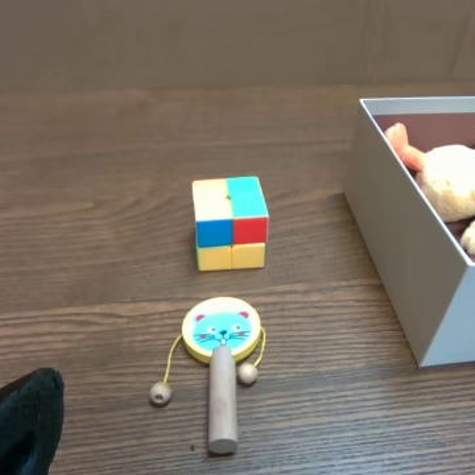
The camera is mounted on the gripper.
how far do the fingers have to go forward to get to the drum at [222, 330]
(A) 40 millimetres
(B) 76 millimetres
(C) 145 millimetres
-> (C)
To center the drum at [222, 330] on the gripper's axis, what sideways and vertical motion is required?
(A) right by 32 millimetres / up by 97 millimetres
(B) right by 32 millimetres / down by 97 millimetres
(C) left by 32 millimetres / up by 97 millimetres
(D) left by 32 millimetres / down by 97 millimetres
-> (D)
